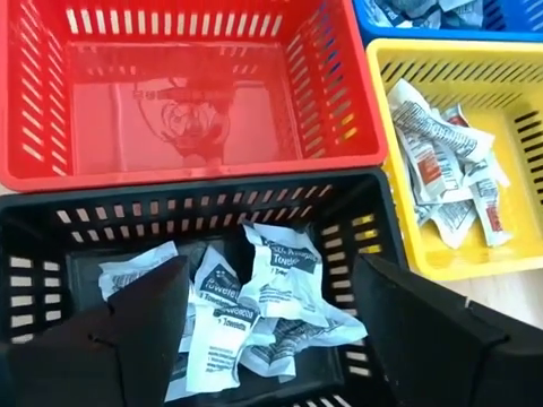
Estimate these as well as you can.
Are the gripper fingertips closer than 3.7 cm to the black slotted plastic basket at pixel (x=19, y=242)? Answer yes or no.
No.
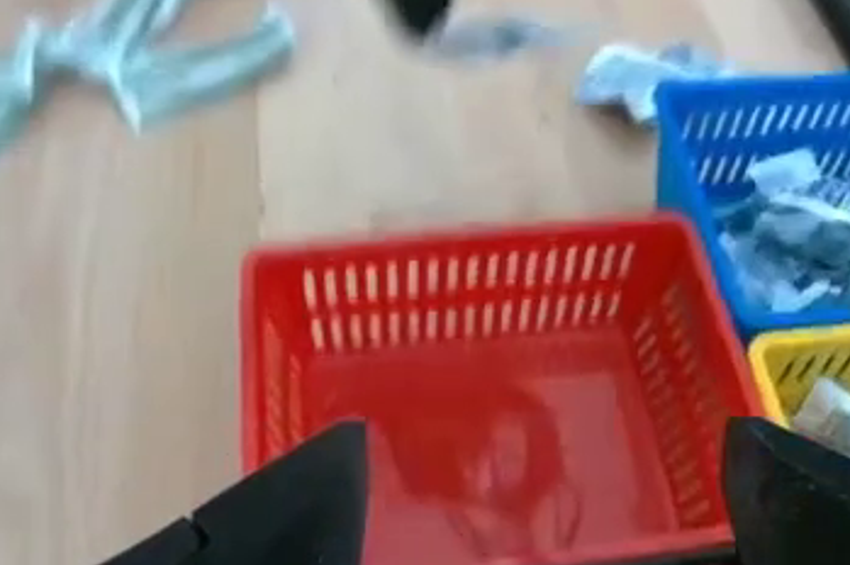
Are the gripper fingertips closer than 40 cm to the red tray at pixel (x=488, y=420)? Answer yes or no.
Yes.
